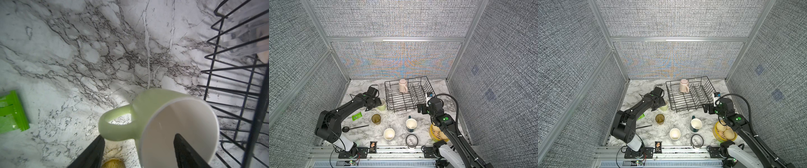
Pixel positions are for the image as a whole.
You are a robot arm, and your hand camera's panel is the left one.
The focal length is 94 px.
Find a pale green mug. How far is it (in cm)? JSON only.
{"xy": [160, 109], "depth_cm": 7.5}
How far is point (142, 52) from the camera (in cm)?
17.0
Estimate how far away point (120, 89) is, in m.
0.17
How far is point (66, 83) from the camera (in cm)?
14.8
